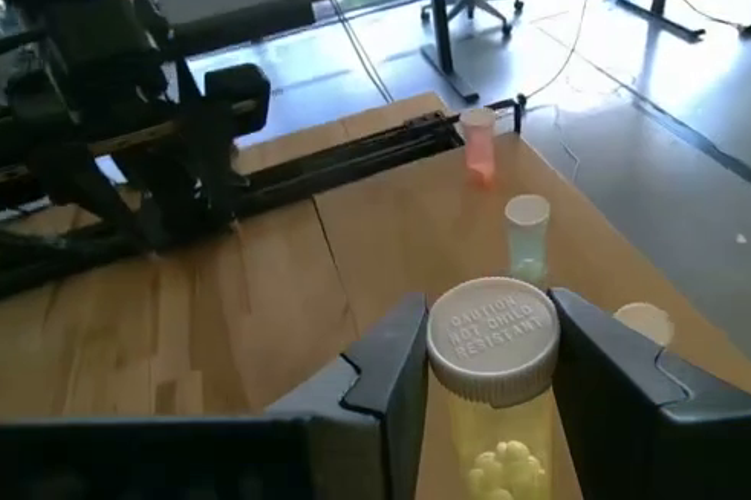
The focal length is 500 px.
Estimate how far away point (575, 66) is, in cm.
268.4
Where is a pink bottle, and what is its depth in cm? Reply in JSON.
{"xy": [476, 120], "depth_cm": 37.9}
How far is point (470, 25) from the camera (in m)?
3.260
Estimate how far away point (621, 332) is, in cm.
8.3
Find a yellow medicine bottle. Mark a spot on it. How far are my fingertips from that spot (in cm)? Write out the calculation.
Where the fingertips would meet: at (492, 308), depth ≈ 10.9 cm
Yellow medicine bottle: at (493, 324), depth ≈ 9.3 cm
Forward = object depth - fingertip depth = 9.3 - 10.9 = -1.6 cm
Right of the fingertips ≈ -0.1 cm
Down from the fingertips ≈ 0.0 cm
Distance = sqrt(forward^2 + right^2 + down^2) = sqrt((-1.6)^2 + (-0.1)^2 + 0.0^2) = 1.6 cm
